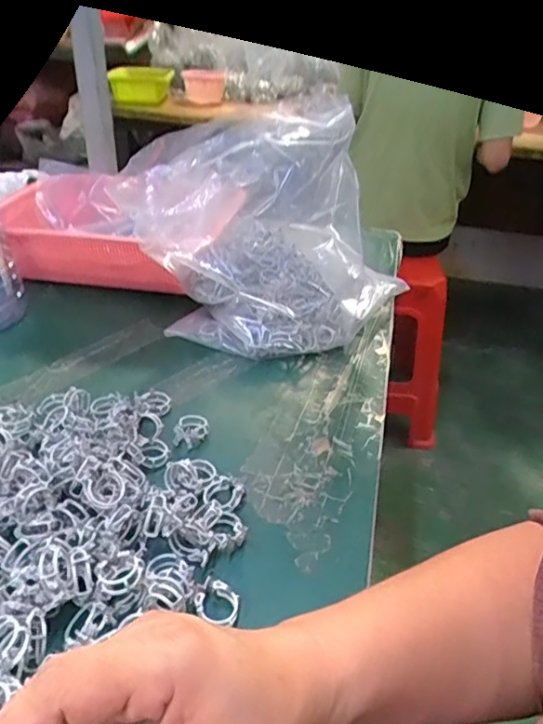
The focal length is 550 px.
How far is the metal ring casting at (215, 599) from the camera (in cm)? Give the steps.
Opposite edges: (211, 576), (211, 623)
Physical span: about 2.8 cm
Apparent span = 623 - 576 = 47 px
Distance from the camera = focal length * physical span / apparent span = 550 * 2.8 / 47 = 32.8 cm
